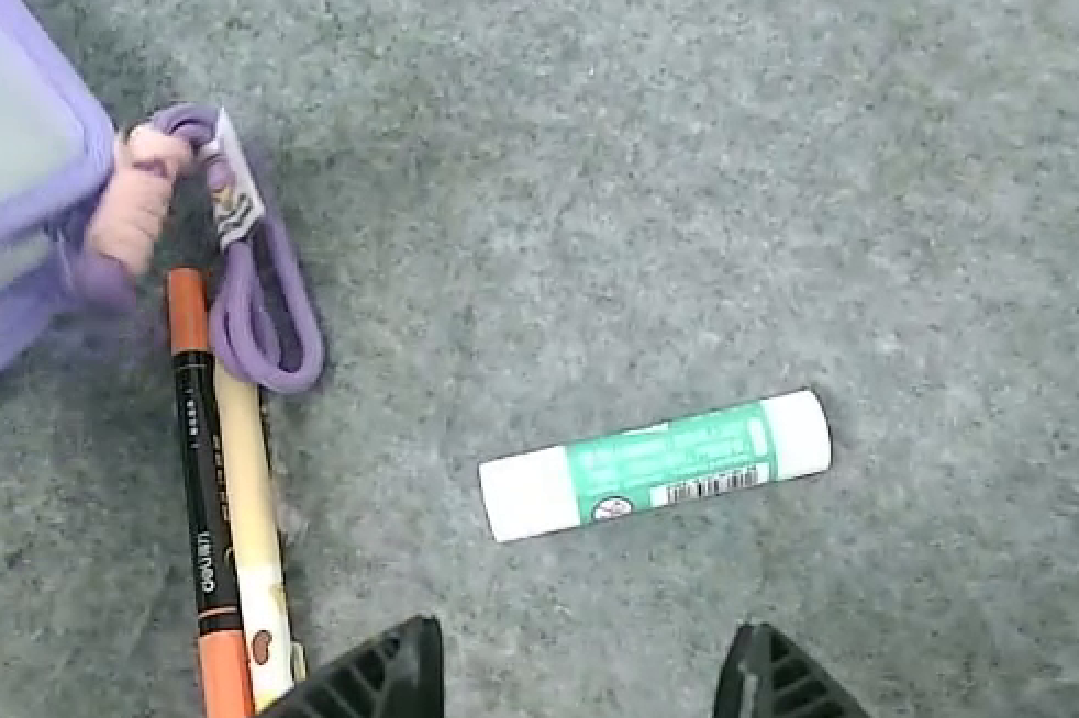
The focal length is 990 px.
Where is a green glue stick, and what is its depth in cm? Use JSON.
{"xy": [765, 442], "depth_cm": 23.5}
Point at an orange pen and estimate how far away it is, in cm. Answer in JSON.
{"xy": [225, 668], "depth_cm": 23.9}
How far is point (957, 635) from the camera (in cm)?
23.4
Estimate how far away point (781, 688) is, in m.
0.116
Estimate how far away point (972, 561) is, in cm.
23.9
